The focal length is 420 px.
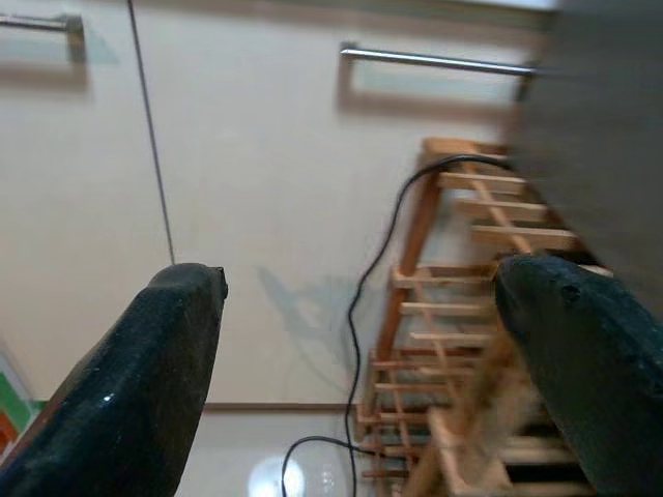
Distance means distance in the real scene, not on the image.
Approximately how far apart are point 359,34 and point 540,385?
38.0 centimetres

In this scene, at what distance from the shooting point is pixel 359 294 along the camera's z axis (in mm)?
603

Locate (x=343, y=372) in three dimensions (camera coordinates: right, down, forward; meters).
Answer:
(0.024, 0.225, 0.731)

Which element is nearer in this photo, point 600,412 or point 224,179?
point 600,412

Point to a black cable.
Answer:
(378,255)

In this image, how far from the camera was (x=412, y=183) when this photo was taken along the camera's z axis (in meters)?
0.48

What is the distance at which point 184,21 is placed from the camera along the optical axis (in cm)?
38.6

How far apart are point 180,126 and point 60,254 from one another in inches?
9.98

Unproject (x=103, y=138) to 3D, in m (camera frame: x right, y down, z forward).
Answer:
(-0.244, -0.113, 0.452)

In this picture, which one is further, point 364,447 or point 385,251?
point 364,447

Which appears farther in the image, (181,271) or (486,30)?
(486,30)

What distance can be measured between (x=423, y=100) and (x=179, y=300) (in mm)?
408

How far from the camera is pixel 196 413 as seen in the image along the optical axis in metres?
0.08

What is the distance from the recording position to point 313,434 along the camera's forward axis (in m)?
0.82

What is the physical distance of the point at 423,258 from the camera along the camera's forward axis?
1.767 feet

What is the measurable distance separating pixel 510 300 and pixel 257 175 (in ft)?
1.36

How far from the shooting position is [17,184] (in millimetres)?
481

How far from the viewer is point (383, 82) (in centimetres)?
41.8
